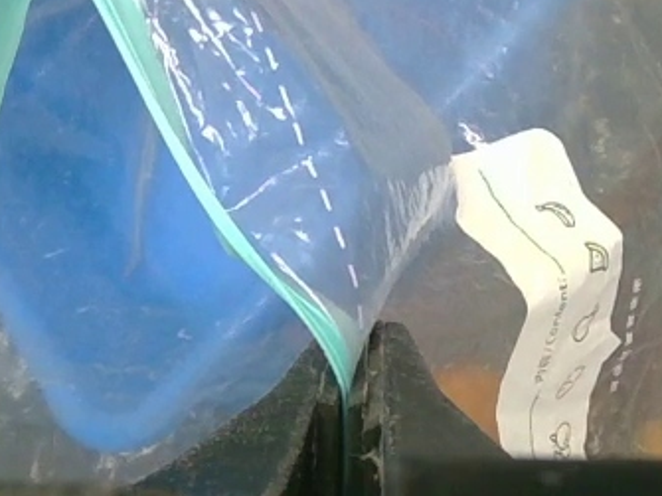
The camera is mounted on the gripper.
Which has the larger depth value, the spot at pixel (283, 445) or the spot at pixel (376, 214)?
spot at pixel (376, 214)
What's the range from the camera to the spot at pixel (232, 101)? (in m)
0.123
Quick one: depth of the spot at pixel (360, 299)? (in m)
0.123
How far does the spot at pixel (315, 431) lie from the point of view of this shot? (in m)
0.101
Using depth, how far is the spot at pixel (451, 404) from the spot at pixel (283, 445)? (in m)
0.024
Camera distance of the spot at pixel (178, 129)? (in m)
0.119
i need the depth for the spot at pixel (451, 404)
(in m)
0.105
